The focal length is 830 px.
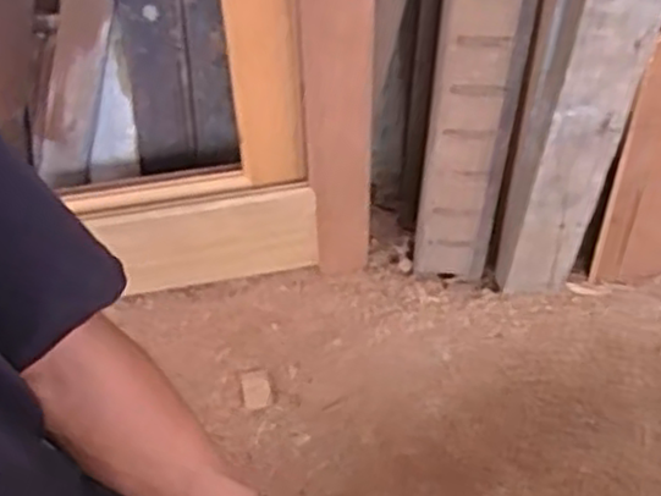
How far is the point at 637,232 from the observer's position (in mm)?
1447

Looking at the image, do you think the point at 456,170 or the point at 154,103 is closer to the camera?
the point at 456,170

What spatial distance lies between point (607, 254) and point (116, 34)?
0.961 m

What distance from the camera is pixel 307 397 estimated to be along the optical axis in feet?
4.755

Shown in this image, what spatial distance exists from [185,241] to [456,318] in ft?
1.667

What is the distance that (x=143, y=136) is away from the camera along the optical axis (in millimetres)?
1587

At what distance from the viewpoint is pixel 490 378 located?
1474mm

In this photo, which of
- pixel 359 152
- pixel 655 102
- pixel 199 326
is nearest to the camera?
pixel 655 102

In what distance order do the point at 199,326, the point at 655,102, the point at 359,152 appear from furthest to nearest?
the point at 199,326, the point at 359,152, the point at 655,102

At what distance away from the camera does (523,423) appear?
1.445 metres

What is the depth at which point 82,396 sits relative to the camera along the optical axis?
495 mm

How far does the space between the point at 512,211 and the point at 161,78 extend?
2.209 feet

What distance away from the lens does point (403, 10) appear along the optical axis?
4.800 feet

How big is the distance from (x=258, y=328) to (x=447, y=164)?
18.04 inches

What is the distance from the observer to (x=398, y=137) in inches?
65.28

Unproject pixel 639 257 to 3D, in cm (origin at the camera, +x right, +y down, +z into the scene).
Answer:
(55.8, 1.7, 150.2)

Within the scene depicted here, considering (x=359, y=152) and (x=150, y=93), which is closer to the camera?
(x=359, y=152)

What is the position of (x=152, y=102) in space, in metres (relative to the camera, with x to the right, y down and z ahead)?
(-0.333, -0.273, 1.549)

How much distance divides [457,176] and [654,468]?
0.604m

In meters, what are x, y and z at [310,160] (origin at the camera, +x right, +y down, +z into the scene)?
(-0.033, -0.148, 1.409)

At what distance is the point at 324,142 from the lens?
1.377 m

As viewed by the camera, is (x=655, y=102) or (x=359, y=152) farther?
(x=359, y=152)

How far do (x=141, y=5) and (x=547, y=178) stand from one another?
74.7 centimetres
